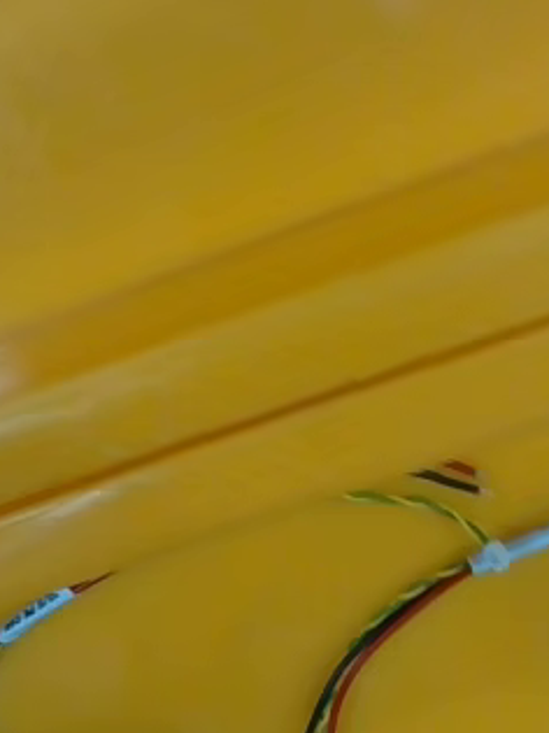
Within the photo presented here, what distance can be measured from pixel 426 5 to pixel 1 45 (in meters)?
0.083

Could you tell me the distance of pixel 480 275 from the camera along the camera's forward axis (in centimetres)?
13.3

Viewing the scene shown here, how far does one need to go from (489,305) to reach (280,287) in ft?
0.110

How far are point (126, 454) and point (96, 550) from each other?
0.056ft

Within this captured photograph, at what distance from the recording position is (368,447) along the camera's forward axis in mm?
139

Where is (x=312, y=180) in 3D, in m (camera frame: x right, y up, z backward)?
(0.008, 0.037, -0.194)

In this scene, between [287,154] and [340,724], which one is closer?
[287,154]

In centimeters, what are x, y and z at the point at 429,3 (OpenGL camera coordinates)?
(3.0, 6.9, -18.5)

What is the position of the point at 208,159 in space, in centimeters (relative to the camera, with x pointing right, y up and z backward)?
(-1.3, 4.1, -19.4)

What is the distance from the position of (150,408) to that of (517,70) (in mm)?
104

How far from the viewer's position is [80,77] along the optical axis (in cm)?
19.1

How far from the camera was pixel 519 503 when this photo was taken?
8.14 inches

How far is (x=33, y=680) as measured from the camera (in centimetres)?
22.3

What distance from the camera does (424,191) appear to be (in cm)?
19.1

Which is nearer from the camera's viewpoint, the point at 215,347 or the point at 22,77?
the point at 215,347

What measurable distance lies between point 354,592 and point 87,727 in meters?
0.078

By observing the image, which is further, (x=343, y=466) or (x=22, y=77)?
(x=22, y=77)

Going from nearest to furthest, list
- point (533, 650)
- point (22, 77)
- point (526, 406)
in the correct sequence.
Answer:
point (526, 406) < point (22, 77) < point (533, 650)

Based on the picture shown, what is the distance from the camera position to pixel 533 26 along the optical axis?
0.185 metres

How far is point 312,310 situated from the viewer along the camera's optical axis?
0.135m

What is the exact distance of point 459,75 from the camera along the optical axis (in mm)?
188

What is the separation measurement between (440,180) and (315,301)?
0.226 ft

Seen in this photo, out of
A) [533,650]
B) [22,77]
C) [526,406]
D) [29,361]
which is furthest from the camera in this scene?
[533,650]
